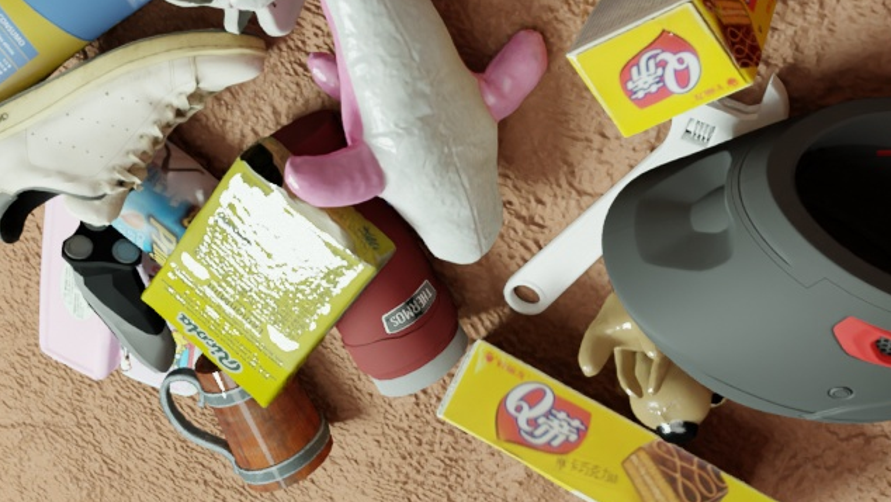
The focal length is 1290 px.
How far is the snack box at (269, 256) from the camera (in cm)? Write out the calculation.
Edge pixels: (354, 208), (221, 368)
Physical span parallel to the image plane ~ 14.1 cm
Apparent span = sqrt((354 - 221)**2 + (368 - 208)**2) = 208 px
Depth = focal length * physical span / apparent span = 1290 * 14.1 / 208 = 87.4 cm
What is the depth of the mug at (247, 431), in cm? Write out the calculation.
Edge pixels: (173, 368), (311, 473)
Physical span parallel to the image plane ~ 14.0 cm
Apparent span = sqrt((311 - 173)**2 + (473 - 368)**2) = 173 px
Depth = focal length * physical span / apparent span = 1290 * 14.0 / 173 = 104.4 cm
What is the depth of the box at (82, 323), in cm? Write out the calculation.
Edge pixels: (54, 198), (158, 387)
Physical span parallel to the image plane ~ 17.8 cm
Apparent span = sqrt((158 - 54)**2 + (387 - 198)**2) = 216 px
Depth = focal length * physical span / apparent span = 1290 * 17.8 / 216 = 106.3 cm
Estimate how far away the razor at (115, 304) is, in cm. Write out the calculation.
Edge pixels: (86, 224), (164, 373)
Physical span parallel to the image plane ~ 13.3 cm
Apparent span = sqrt((164 - 86)**2 + (373 - 224)**2) = 168 px
Depth = focal length * physical span / apparent span = 1290 * 13.3 / 168 = 102.1 cm
